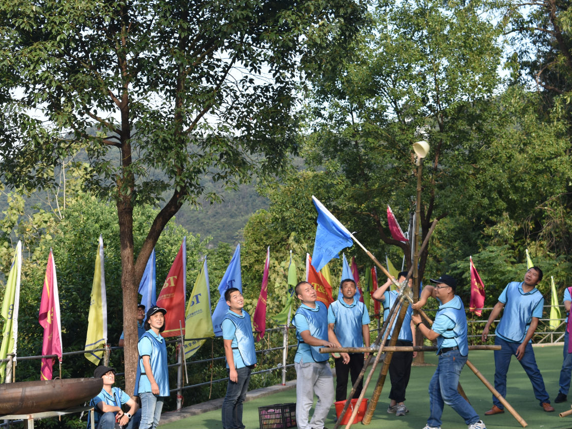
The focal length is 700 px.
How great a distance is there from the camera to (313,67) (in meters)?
10.4

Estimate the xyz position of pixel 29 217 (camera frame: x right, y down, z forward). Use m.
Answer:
(-13.24, 0.13, 36.56)

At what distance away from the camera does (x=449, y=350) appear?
23.2 ft

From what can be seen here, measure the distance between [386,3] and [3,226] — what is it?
2344 cm

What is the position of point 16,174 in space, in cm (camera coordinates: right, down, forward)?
(-406, -61, 1072)

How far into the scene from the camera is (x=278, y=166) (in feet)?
36.6

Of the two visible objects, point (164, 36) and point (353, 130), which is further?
point (353, 130)

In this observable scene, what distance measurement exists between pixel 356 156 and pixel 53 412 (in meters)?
12.1

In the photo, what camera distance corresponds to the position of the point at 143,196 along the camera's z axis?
10.6m

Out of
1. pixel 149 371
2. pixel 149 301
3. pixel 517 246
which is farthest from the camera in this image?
pixel 517 246

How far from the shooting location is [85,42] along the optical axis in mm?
10217

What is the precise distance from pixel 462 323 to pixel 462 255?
883 inches

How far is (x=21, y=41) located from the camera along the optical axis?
30.5 ft

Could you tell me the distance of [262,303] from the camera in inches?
482

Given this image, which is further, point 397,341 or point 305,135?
point 305,135

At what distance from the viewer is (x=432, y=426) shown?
729 cm

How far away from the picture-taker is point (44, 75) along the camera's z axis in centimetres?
886

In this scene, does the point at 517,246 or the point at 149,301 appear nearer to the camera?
the point at 149,301

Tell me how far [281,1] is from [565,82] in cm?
2033

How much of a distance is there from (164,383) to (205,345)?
7.08 meters

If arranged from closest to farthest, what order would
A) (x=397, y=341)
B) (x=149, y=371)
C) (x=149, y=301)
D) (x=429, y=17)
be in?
(x=149, y=371), (x=397, y=341), (x=149, y=301), (x=429, y=17)

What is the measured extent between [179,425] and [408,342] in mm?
3083

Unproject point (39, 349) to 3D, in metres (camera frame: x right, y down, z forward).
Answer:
(-4.39, 2.41, 12.64)
